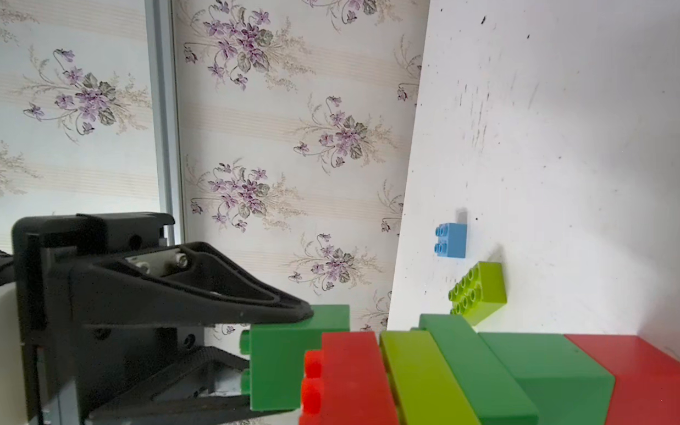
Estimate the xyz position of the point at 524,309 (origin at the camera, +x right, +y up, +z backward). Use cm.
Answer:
(12.6, -6.1, -23.0)

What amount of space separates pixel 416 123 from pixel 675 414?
529 mm

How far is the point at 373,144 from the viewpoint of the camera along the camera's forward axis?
2.248ft

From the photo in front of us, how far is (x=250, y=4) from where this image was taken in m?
0.641

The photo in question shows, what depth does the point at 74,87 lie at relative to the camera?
671mm

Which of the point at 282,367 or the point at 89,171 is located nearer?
the point at 282,367

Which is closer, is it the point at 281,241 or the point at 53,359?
the point at 53,359

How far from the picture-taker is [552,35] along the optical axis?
0.760ft

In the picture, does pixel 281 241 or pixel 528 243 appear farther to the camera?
pixel 281 241

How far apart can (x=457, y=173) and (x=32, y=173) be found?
0.681m

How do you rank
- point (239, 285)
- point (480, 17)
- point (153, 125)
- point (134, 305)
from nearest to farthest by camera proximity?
point (134, 305) < point (239, 285) < point (480, 17) < point (153, 125)

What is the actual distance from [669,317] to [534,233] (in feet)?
0.353

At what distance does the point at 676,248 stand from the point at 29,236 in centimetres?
24.7

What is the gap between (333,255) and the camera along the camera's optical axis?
0.735 metres

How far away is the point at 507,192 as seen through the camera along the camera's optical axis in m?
0.270

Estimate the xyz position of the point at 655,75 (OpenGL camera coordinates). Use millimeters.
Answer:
(138, 57, -146)

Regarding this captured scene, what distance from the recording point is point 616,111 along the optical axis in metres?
0.167

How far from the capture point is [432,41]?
1.772 feet

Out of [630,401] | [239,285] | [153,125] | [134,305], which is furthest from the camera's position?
[153,125]

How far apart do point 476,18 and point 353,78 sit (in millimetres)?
311

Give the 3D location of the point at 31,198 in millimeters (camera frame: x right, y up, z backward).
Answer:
(-488, 15, -710)

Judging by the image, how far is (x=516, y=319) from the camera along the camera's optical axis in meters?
0.239

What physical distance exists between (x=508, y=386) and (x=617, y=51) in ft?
0.556
